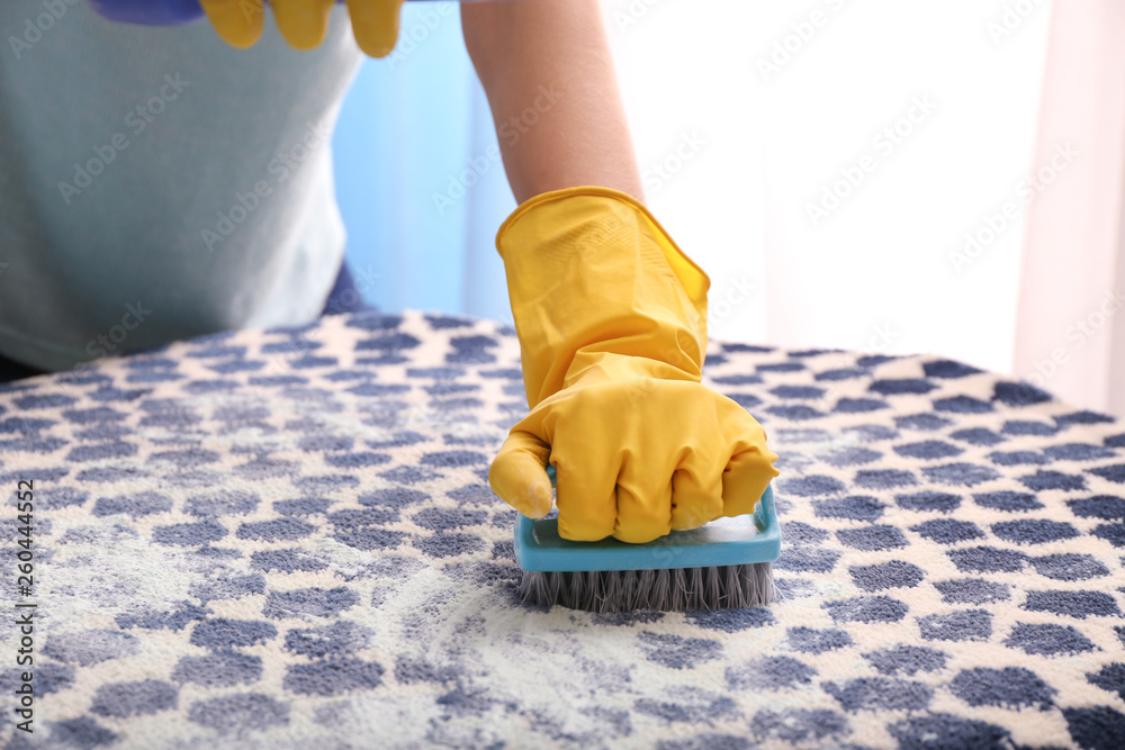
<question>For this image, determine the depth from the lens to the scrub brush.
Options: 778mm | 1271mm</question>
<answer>778mm</answer>
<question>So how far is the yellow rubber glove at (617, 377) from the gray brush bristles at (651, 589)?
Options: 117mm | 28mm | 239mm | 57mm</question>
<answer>117mm</answer>
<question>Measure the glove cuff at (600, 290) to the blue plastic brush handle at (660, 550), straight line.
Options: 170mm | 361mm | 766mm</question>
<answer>170mm</answer>
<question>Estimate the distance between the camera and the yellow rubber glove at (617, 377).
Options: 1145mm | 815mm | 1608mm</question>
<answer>815mm</answer>
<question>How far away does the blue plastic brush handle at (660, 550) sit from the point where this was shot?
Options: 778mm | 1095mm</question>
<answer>778mm</answer>
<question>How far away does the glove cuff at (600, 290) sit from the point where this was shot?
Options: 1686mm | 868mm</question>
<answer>868mm</answer>
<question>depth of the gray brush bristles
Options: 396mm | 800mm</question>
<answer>800mm</answer>
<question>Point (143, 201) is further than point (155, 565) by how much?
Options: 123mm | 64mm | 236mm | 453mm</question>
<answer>453mm</answer>
